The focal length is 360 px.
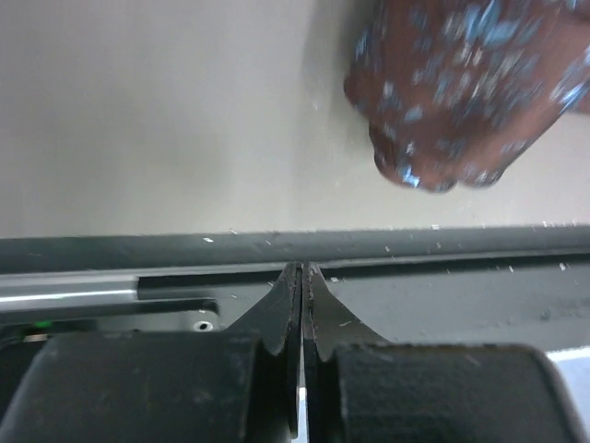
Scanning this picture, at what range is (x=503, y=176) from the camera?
233 millimetres

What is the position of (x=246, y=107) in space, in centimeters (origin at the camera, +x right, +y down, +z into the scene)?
(-2.5, -5.5, 17.2)

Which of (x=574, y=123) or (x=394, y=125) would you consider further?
(x=574, y=123)

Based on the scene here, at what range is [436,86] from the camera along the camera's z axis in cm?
12.4

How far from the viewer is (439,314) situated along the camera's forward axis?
292mm

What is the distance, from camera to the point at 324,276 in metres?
0.247

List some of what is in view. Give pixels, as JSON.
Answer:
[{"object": "tie", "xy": [461, 83]}]

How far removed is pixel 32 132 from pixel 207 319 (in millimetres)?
140

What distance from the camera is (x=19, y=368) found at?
0.179 meters

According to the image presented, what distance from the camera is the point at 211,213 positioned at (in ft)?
0.654

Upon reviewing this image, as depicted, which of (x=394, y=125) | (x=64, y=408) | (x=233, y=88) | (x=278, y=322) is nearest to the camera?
(x=64, y=408)

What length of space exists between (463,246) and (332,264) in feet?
0.335

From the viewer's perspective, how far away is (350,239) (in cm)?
23.7

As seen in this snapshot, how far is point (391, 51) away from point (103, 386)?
0.135m

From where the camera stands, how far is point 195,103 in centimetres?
16.6

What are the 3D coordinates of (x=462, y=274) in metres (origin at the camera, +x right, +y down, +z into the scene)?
(0.125, 0.040, 0.276)

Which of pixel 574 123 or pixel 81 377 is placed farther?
pixel 574 123

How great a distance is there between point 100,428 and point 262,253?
0.199 meters
